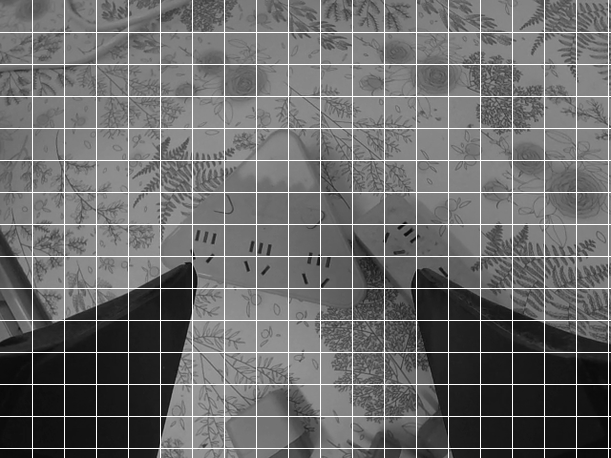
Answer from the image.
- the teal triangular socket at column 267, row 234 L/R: left
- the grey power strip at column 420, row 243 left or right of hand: right
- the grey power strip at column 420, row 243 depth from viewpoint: 0.256m
